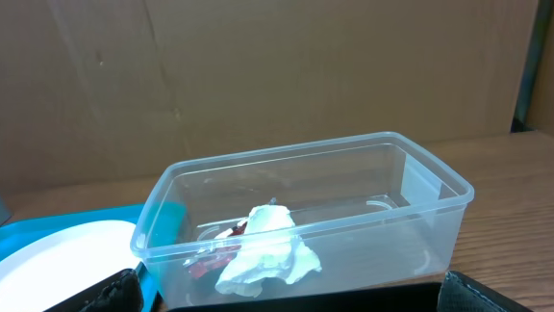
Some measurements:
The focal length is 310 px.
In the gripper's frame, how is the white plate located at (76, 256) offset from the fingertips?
10.8 in left, 7.5 in down, 9.5 in forward
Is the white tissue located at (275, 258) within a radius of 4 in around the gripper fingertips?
No
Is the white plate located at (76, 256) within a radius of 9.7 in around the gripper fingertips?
No
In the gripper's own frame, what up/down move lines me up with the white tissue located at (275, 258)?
4.7 in down
